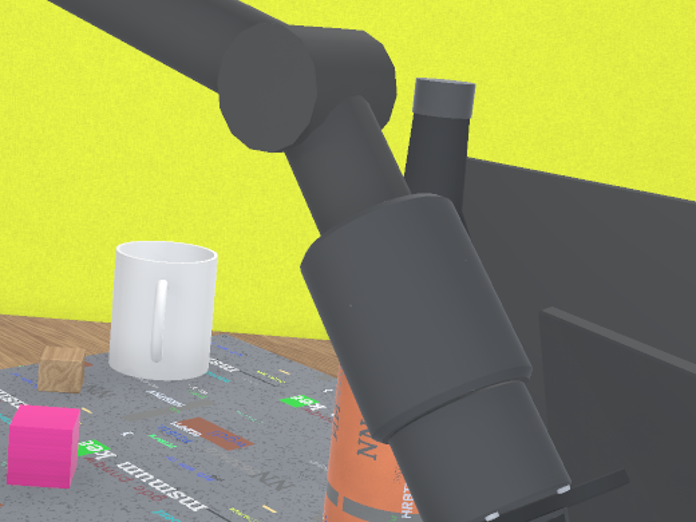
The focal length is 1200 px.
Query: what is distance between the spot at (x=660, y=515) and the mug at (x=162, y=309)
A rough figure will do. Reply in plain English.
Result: Measured point to point, the spot at (x=660, y=515) and the mug at (x=162, y=309) are 57 cm apart.
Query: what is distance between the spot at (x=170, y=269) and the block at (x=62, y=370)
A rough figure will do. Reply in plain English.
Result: Measured point to point, the spot at (x=170, y=269) and the block at (x=62, y=370) are 13 cm apart.
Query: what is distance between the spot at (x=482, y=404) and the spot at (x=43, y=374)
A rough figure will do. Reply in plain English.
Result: Measured point to point, the spot at (x=482, y=404) and the spot at (x=43, y=374) are 62 cm apart.
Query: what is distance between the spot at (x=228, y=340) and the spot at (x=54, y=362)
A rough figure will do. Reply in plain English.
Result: Measured point to point, the spot at (x=228, y=340) and the spot at (x=54, y=362) are 24 cm apart.
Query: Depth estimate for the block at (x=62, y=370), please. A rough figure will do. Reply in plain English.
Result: The depth of the block at (x=62, y=370) is 97 cm.
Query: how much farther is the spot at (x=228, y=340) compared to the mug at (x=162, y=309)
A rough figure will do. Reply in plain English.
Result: Along the viewing axis, the spot at (x=228, y=340) lies beyond the mug at (x=162, y=309) by 19 cm.
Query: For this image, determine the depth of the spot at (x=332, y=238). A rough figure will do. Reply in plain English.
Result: The camera is separated from the spot at (x=332, y=238) by 45 cm.
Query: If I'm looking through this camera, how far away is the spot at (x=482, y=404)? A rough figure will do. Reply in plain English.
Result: The camera sees the spot at (x=482, y=404) at a depth of 43 cm.
